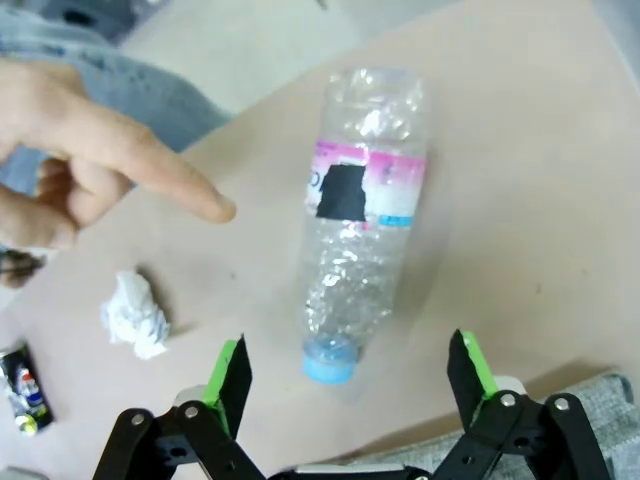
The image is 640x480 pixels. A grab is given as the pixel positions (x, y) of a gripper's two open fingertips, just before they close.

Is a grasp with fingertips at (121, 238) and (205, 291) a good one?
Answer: No

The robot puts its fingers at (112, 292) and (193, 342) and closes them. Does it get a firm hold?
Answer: Yes

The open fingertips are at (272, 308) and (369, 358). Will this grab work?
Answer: No

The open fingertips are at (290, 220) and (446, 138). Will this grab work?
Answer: Yes

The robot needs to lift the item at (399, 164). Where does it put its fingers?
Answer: [[290, 225], [426, 256]]

